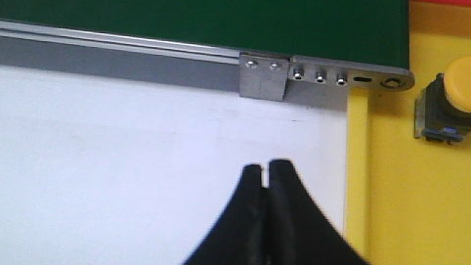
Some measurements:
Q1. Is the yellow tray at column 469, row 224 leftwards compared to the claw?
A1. Nope.

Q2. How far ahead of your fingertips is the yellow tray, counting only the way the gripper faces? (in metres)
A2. 0.177 m.

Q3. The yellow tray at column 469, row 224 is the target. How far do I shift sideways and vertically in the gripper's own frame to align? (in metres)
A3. Right: 0.137 m, down: 0.145 m.

